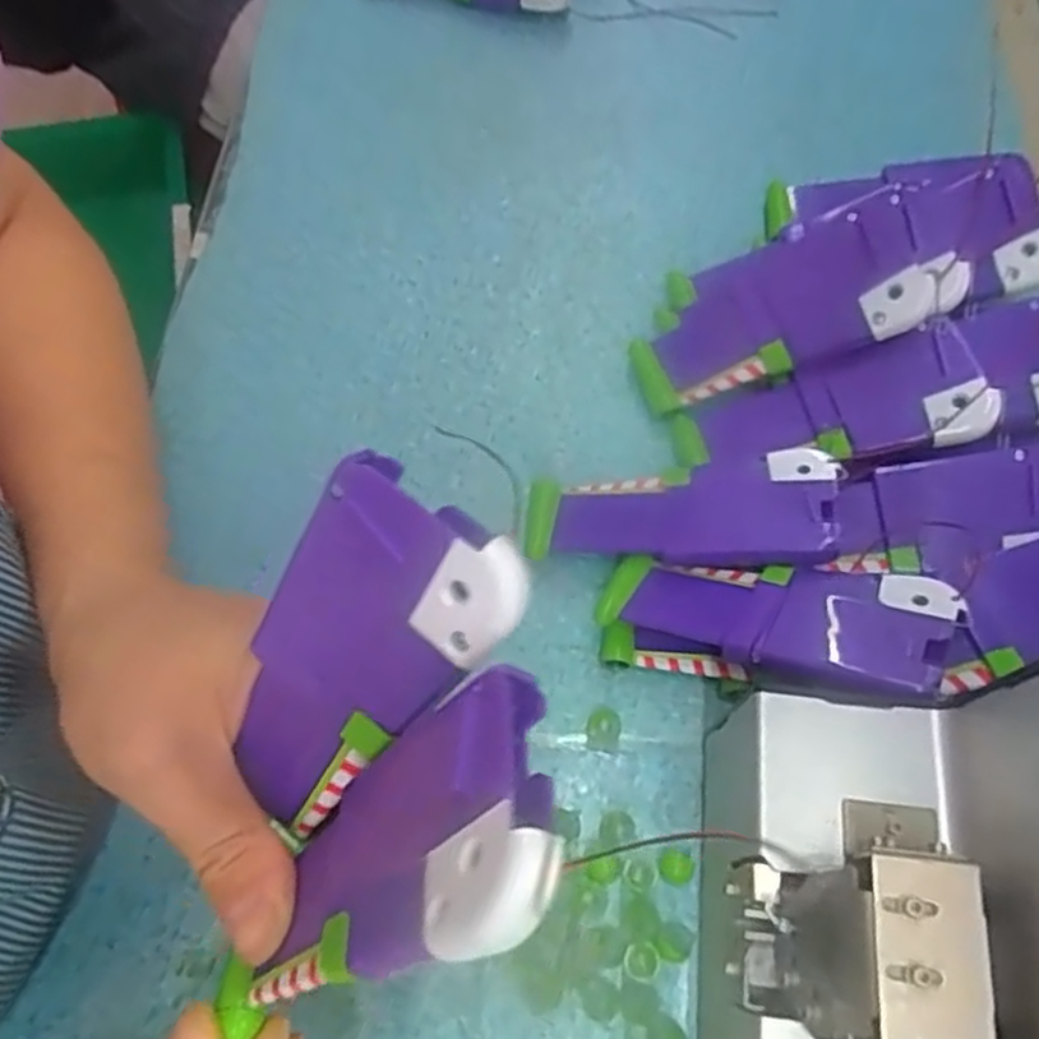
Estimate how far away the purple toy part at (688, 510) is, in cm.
34.2
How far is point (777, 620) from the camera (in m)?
0.295
